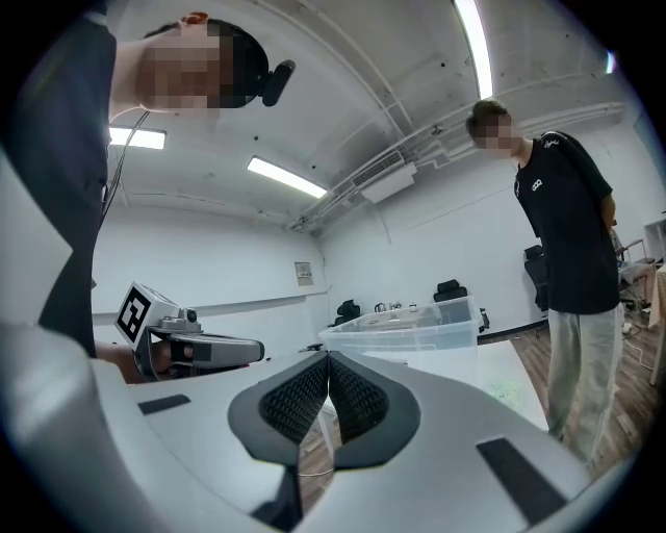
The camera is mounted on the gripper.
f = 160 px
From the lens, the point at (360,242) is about 3.3 m away.
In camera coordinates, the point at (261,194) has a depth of 2.5 m.
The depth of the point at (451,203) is 2.2 m.
